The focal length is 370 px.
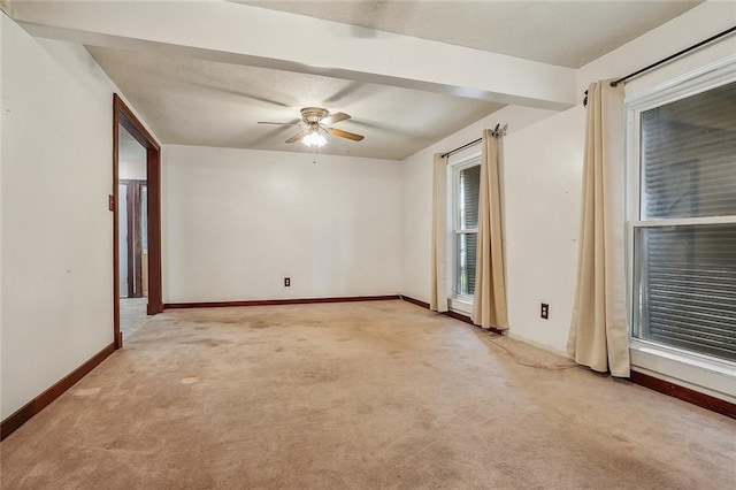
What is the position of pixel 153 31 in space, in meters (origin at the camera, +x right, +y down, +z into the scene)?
(-1.15, -1.15, 2.00)

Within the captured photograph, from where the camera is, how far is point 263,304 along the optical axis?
5.44 m

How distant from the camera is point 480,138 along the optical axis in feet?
13.0

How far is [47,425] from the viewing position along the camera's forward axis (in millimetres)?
1860

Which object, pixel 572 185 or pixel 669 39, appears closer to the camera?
pixel 669 39

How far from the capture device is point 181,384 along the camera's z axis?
241 cm

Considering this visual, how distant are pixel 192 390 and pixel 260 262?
10.7 ft

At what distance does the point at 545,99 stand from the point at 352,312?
10.8ft

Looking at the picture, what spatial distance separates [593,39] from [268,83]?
240cm

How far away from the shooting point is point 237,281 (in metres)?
5.39

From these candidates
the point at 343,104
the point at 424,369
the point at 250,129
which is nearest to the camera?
the point at 424,369

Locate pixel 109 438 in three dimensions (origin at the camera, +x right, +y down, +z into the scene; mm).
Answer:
(-1206, 905, 1736)

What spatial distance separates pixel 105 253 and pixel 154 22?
1.82 meters

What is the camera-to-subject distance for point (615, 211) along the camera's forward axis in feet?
8.09

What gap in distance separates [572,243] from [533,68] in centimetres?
137

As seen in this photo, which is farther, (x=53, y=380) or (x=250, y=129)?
(x=250, y=129)

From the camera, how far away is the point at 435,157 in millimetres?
4762

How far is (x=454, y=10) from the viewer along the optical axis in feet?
7.03

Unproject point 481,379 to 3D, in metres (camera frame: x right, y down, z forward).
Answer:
(0.76, 0.90, 2.51)

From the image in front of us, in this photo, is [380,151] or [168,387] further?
[380,151]

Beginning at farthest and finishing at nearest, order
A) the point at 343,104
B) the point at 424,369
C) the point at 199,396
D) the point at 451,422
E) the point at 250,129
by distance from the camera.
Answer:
the point at 250,129 > the point at 343,104 > the point at 424,369 > the point at 199,396 > the point at 451,422

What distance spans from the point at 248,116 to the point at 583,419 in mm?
3835

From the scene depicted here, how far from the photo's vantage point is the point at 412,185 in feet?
18.7
